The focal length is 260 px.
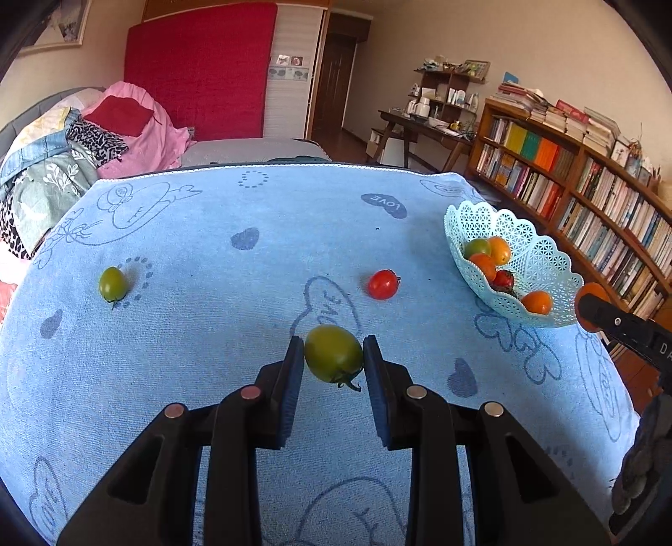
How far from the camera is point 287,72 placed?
2.387 metres

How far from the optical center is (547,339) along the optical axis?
0.218m

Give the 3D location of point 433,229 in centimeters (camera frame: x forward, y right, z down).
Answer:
(34.2, 14.1, -6.8)

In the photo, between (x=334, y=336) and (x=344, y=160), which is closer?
(x=334, y=336)

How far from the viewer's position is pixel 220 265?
0.228 metres

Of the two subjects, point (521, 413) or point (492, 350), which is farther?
point (492, 350)

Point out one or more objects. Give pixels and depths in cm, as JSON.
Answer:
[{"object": "green tomato", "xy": [333, 352], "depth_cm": 11.4}, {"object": "red tomato", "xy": [382, 284], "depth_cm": 22.2}, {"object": "pale lattice basket", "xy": [542, 260], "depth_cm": 28.5}, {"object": "blue towel", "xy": [210, 336], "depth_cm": 17.5}]

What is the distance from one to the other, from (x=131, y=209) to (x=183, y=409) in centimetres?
32.8

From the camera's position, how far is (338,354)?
4.49 inches

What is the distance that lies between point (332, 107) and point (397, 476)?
5699mm

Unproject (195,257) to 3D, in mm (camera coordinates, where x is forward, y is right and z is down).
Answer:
(228, -135, -19)

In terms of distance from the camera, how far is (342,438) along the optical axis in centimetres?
14.2

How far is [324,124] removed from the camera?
15.176 feet

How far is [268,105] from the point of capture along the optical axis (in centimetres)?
254.5

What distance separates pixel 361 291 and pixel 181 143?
6.469ft

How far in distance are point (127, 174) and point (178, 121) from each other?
201.1cm

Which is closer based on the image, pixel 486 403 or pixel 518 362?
pixel 486 403

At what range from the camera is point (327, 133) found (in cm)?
417.2
